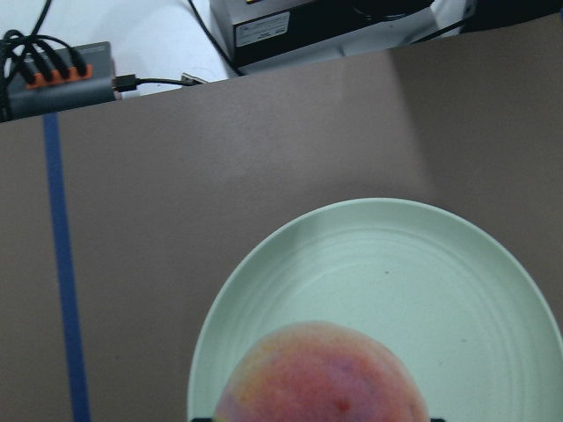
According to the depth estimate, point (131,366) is twenty-six centimetres from the camera.
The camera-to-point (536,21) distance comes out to thirty-two centimetres.
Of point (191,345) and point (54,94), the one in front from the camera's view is point (191,345).
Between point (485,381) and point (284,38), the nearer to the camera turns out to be point (485,381).
